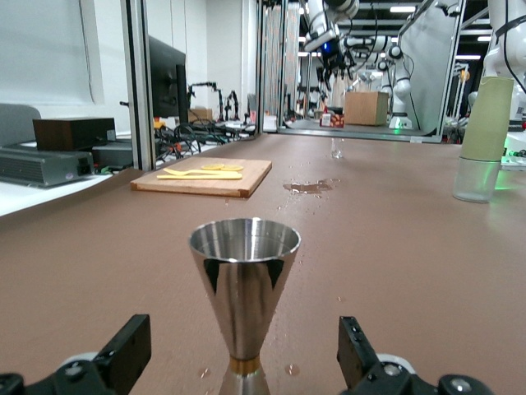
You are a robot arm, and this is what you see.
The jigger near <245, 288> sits 4 centimeters from the gripper's fingertips.
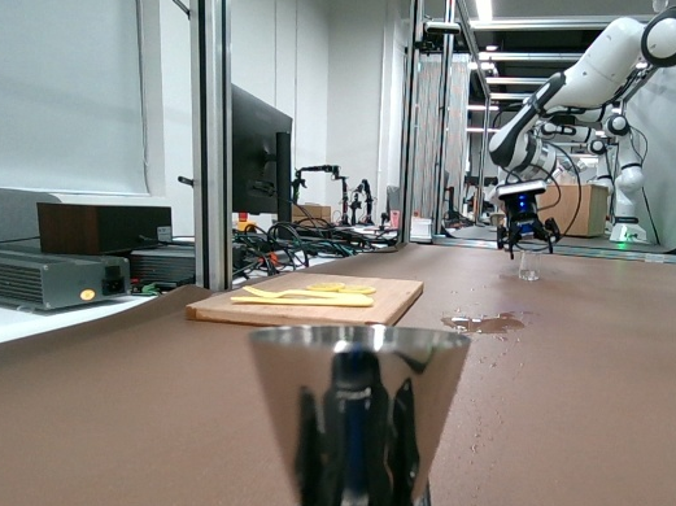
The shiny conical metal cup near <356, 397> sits 9 centimeters from the gripper's fingertips.
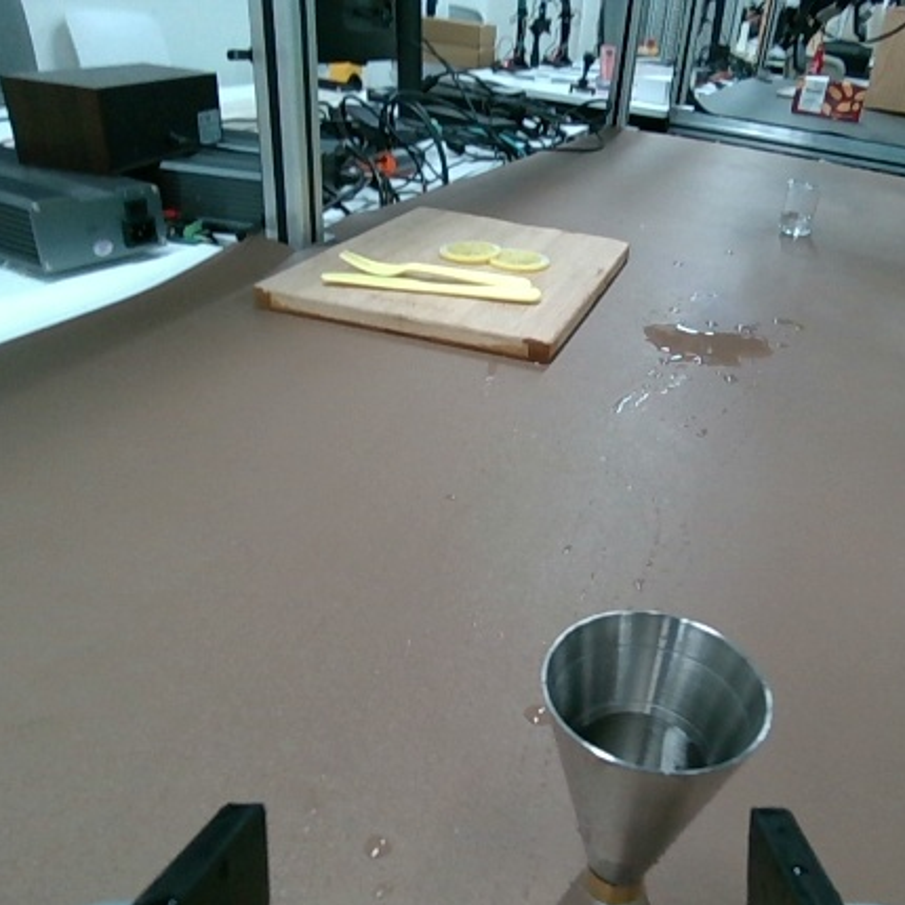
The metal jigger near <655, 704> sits 5 centimeters from the gripper's fingertips.
